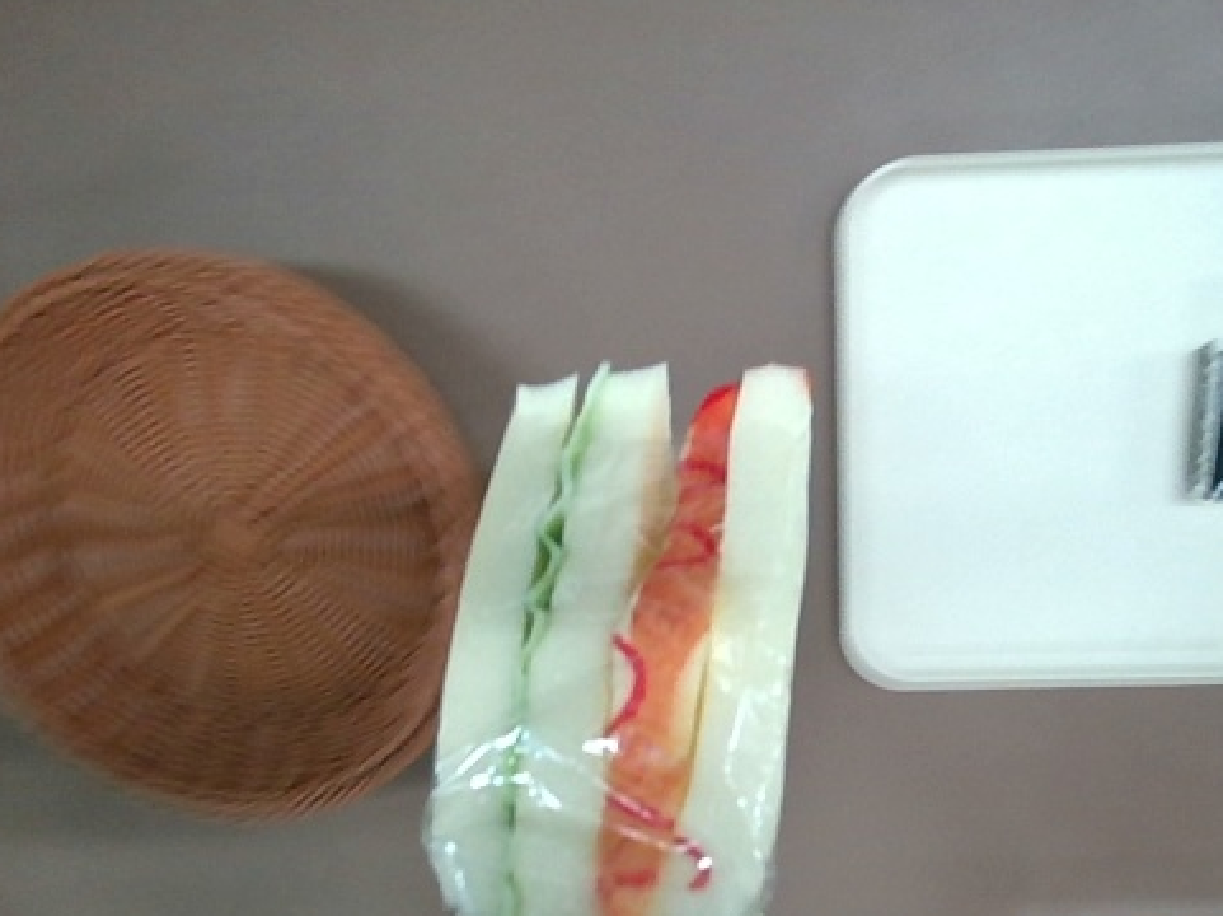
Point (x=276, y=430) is 0.6 in above the tabletop.
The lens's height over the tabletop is 19.9 in.
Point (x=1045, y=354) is 0.0 in above the tabletop.
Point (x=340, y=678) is 0.6 in above the tabletop.
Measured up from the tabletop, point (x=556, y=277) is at 0.0 in.
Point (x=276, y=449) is 0.6 in above the tabletop.
